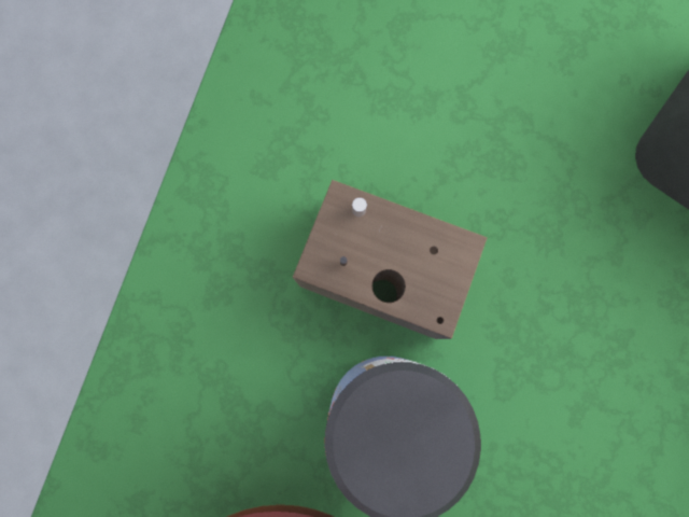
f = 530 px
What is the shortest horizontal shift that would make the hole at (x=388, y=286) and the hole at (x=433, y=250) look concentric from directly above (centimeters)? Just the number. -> 3.5
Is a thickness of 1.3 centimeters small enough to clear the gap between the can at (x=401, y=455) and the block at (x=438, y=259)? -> yes
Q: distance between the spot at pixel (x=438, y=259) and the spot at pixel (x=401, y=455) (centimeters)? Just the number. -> 11.9
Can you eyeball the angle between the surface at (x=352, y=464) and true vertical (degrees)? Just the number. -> 90
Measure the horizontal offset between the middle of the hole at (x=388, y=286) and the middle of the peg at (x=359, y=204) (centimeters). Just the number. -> 4.9
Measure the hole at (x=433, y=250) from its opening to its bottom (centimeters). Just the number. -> 0.4
